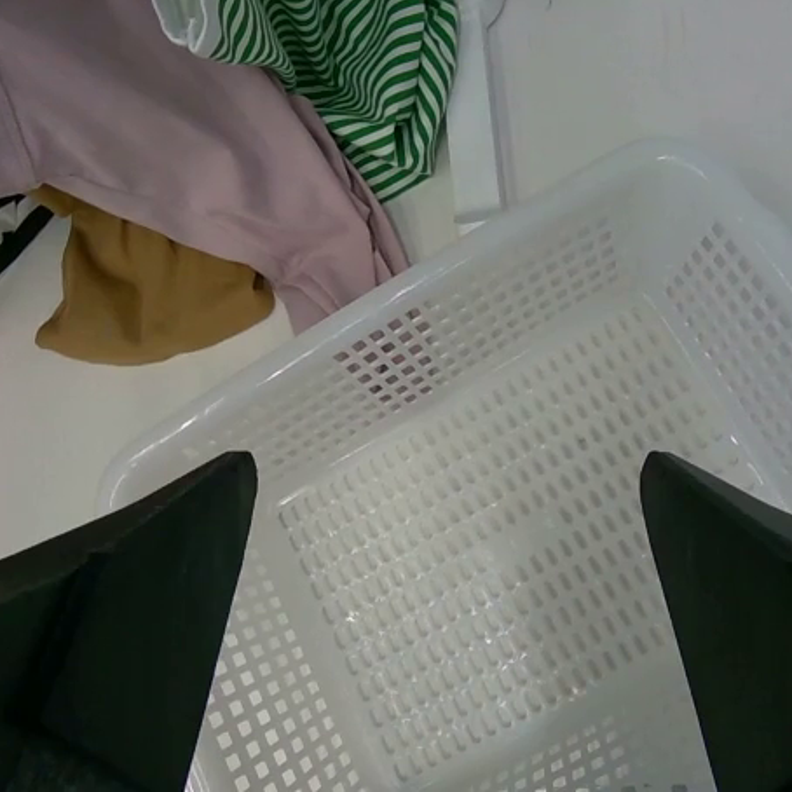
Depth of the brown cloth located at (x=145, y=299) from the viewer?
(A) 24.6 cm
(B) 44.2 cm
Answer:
(B)
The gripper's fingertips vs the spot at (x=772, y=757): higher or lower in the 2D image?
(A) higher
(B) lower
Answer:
(A)
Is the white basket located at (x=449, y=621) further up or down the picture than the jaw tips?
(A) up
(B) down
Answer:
(B)
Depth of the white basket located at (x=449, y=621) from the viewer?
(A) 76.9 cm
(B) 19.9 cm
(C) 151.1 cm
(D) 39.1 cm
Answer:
(D)
